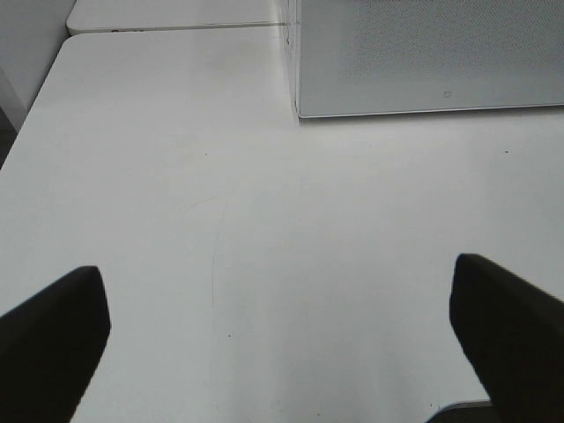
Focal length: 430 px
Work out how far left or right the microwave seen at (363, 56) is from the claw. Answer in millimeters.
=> Right: 93 millimeters
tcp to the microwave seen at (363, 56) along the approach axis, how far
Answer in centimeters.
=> 38.0 centimeters
